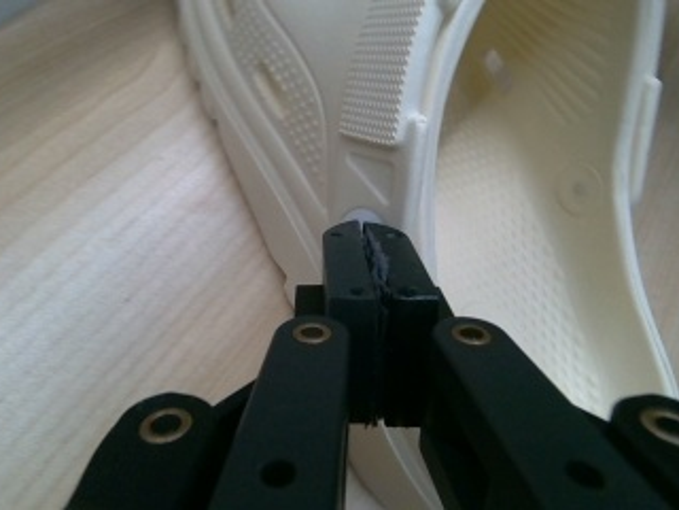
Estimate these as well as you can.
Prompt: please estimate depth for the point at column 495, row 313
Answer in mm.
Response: 173 mm.

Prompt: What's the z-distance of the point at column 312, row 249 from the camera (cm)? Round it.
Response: 14 cm.

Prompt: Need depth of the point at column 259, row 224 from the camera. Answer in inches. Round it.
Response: 6 in.

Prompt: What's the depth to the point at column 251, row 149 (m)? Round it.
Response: 0.14 m.

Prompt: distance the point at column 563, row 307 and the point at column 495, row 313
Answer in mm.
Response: 25 mm.

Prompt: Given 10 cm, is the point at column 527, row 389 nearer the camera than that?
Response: Yes.

